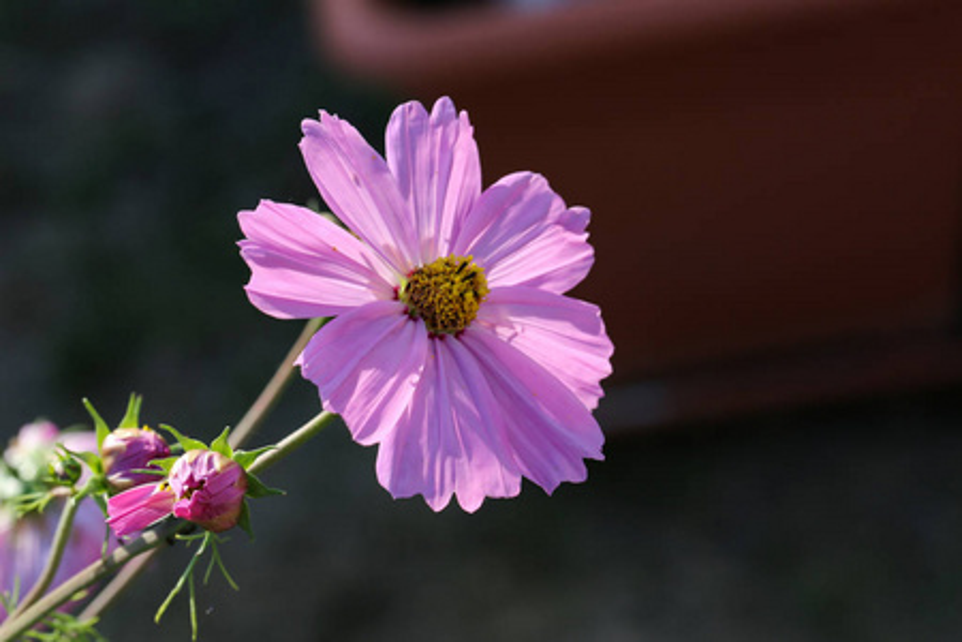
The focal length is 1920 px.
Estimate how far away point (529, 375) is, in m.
0.352
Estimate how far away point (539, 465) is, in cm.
34.0
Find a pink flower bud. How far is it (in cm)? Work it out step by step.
Pixel: (184, 495)
Opposite edges: (110, 514), (246, 480)
Span in the image = sqrt((246 - 110)^2 + (514 - 480)^2) = 140 px
True span: about 2.4 cm
Depth = focal length * true span / span in the image = 1920 * 2.4 / 140 = 32.9 cm
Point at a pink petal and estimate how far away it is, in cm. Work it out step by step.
Pixel: (450, 437)
Opposite edges: (447, 501), (450, 339)
Span in the image = sqrt((450 - 447)^2 + (501 - 339)^2) = 162 px
True span: about 2.8 cm
Depth = focal length * true span / span in the image = 1920 * 2.8 / 162 = 33.2 cm
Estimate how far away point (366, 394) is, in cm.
33.0
